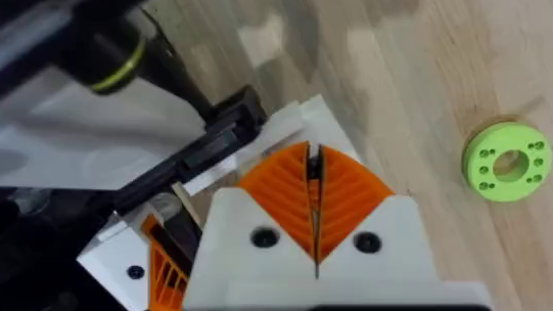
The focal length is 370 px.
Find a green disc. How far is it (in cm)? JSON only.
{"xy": [507, 154], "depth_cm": 41.4}
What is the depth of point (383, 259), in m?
0.111
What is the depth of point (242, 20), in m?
0.360
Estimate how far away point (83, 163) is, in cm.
14.7
